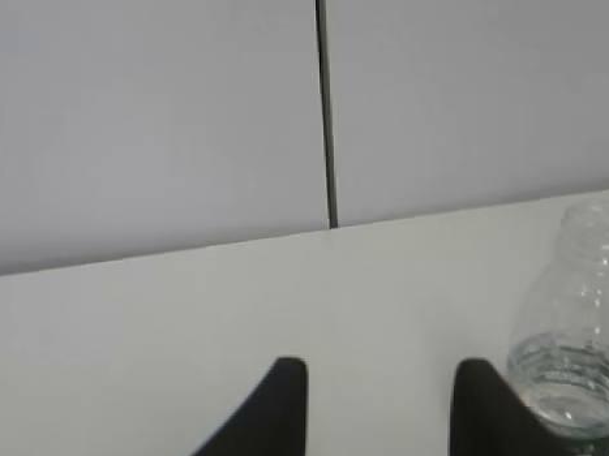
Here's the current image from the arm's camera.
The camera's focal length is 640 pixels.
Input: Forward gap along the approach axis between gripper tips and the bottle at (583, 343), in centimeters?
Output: 13.4
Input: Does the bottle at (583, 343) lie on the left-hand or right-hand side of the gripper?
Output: right
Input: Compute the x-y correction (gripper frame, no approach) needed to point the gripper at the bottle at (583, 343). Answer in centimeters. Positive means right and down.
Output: (8.6, 7.4)
